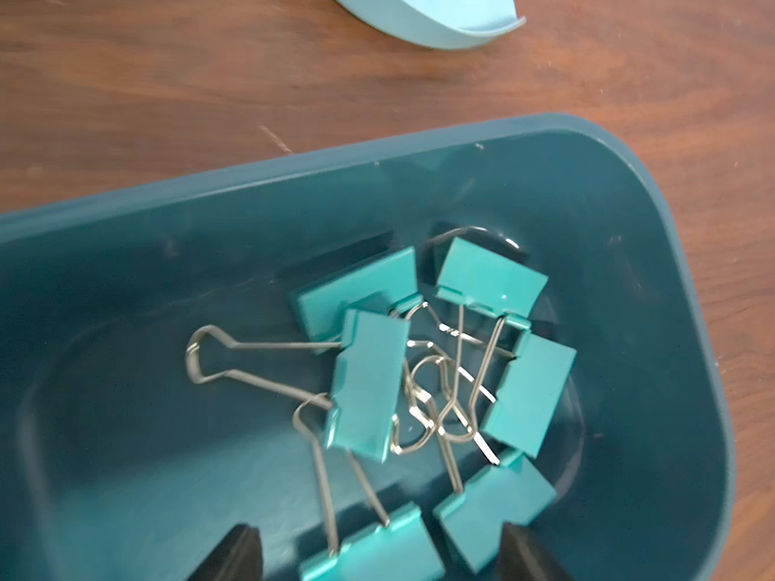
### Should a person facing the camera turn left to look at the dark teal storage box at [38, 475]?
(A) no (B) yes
A

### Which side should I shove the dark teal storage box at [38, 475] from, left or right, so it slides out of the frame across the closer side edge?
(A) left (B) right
B

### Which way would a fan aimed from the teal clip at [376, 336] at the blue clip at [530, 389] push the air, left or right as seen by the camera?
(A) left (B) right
B

